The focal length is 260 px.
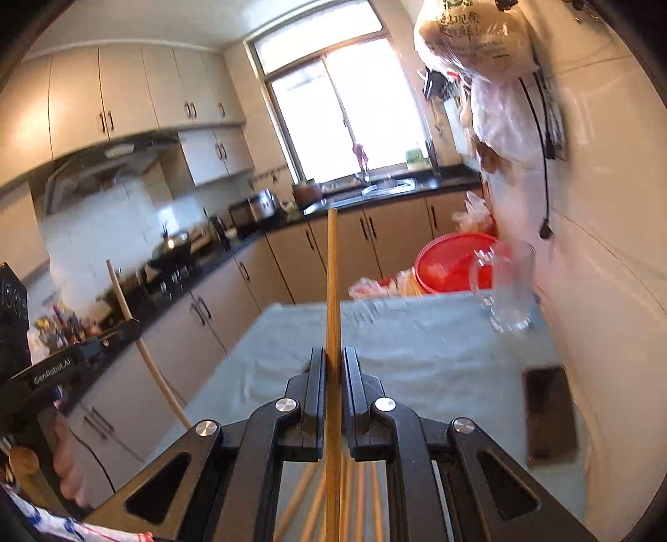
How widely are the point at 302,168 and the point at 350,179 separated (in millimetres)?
437

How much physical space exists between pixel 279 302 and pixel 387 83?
1841 millimetres

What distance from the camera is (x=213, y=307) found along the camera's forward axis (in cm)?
126.3

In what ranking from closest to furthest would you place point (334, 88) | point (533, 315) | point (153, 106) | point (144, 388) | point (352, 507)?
point (352, 507)
point (533, 315)
point (144, 388)
point (153, 106)
point (334, 88)

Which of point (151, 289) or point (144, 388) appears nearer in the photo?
point (144, 388)

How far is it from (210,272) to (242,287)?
9.93 inches

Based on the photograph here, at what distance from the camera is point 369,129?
1.662 meters

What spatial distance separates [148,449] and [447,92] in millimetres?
2374

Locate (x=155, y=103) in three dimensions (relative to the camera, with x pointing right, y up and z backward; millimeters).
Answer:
(-1066, 1131, -976)

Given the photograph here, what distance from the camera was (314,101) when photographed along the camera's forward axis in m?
1.680

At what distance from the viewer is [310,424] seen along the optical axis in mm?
71

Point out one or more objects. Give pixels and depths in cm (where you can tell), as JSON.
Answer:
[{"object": "red basin", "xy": [450, 258], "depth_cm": 88.2}, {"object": "grey-blue towel", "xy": [417, 345], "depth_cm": 43.8}, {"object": "glass mug", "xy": [506, 288]}, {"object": "dark flat case", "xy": [548, 412]}]

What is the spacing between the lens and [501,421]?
25.0 centimetres

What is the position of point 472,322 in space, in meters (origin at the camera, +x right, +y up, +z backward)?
(0.274, -0.065, -0.434)

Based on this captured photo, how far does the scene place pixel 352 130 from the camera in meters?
1.702

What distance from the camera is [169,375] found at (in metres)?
0.952

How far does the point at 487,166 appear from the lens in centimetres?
76.0

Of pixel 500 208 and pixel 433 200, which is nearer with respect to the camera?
pixel 500 208
